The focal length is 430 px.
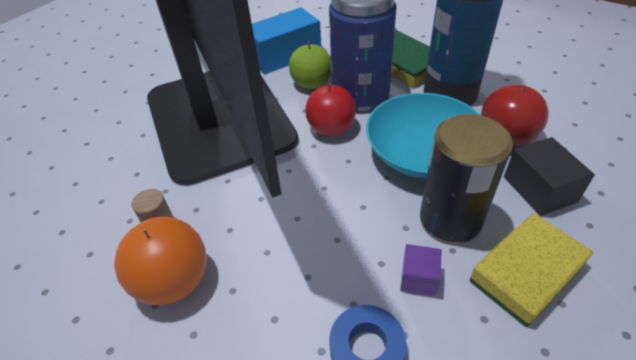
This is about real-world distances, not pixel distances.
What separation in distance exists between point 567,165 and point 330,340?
0.996 feet

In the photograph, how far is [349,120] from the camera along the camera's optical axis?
1.779ft

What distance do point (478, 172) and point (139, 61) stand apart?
591mm

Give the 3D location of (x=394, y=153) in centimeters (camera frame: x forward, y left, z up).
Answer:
(53.8, -9.5, 3.3)

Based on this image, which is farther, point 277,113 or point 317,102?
point 277,113

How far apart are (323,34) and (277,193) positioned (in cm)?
49.7

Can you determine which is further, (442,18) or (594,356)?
(442,18)

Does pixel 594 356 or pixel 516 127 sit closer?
pixel 594 356

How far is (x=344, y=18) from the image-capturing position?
50.7 cm

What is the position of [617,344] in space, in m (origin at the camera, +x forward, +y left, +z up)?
(0.371, -0.256, -0.141)

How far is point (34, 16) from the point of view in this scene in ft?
2.816

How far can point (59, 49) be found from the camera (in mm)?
765

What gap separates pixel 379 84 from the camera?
0.570 metres

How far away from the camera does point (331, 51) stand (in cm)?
56.4

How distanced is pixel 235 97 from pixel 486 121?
22.2 centimetres

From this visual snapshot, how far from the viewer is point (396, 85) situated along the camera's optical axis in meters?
0.639

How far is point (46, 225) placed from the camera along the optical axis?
495mm

